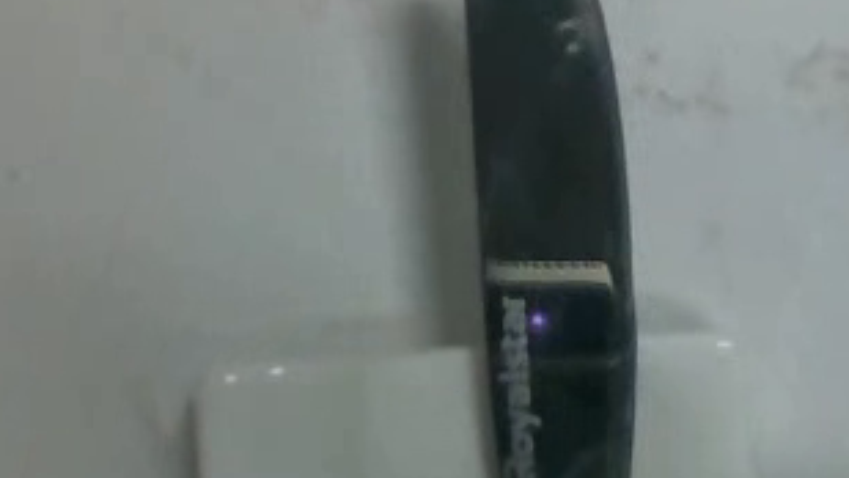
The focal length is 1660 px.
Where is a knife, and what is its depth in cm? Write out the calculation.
Location: (553, 339)
Edges: (493, 432), (633, 423)
Size in the image = sqrt((633 - 493)^2 + (432 - 423)^2) = 140 px
Actual size: about 1.7 cm
Depth = focal length * actual size / size in the image = 1660 * 1.7 / 140 = 20.2 cm
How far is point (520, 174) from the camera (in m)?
0.20
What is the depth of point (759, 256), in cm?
22.1
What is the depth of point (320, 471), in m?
0.21
